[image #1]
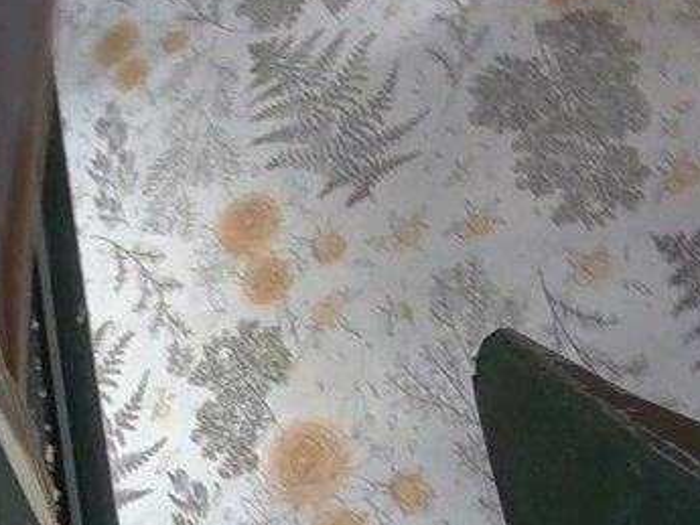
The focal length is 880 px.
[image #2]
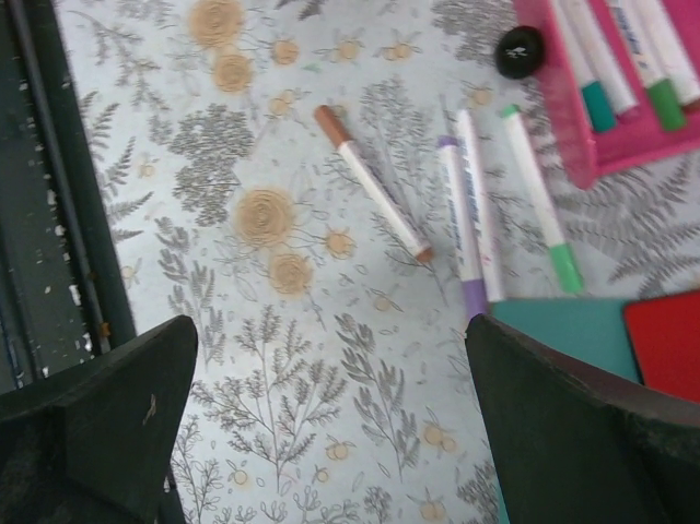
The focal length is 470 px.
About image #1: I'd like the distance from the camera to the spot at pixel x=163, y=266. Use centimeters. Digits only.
52
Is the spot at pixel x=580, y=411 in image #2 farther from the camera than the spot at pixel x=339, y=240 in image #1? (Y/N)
N
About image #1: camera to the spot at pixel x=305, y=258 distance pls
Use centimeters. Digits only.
48
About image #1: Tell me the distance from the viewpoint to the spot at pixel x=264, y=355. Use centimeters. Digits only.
46
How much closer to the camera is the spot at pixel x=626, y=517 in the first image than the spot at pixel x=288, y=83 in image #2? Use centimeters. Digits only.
23
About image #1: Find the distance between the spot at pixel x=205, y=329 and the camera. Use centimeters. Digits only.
48
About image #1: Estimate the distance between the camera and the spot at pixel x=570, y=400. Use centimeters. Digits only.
11
